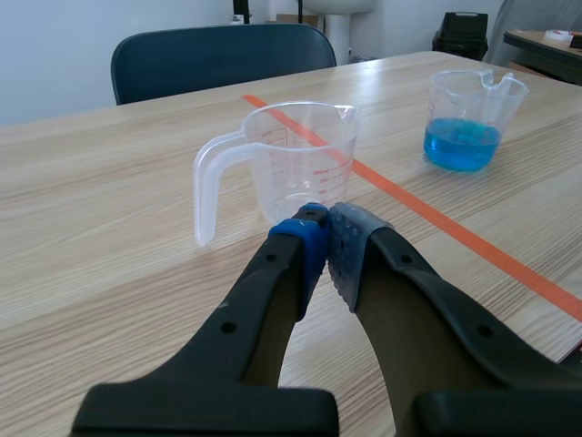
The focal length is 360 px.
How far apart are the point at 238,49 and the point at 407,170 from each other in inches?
17.82

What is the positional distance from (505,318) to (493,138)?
20.8cm

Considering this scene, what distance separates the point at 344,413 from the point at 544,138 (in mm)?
464

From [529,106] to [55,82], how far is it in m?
1.567

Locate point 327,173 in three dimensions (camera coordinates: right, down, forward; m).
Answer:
(0.025, -0.038, 0.262)

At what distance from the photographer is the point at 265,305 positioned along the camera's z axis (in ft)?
0.246

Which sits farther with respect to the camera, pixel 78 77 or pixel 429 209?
pixel 78 77

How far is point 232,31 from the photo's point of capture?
664mm

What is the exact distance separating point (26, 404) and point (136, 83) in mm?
557

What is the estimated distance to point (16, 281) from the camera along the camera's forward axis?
263mm

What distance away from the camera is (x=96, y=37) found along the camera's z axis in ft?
4.450

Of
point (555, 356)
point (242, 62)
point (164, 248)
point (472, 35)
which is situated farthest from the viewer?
point (472, 35)

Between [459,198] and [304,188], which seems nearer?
[304,188]

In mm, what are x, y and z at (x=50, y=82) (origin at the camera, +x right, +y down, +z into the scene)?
(-937, -549, 1360)

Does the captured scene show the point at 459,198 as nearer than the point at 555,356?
No

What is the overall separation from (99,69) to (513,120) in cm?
149.6

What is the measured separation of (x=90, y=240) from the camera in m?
0.299

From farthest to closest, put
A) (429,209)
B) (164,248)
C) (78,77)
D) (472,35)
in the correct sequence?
(472,35) > (78,77) > (429,209) > (164,248)

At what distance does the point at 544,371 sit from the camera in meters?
0.058

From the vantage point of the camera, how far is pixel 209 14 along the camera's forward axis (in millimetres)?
1560

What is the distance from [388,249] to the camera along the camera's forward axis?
9.5 centimetres

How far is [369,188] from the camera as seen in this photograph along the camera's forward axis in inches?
14.40

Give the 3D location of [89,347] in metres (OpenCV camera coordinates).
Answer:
(-0.127, 0.076, 0.219)
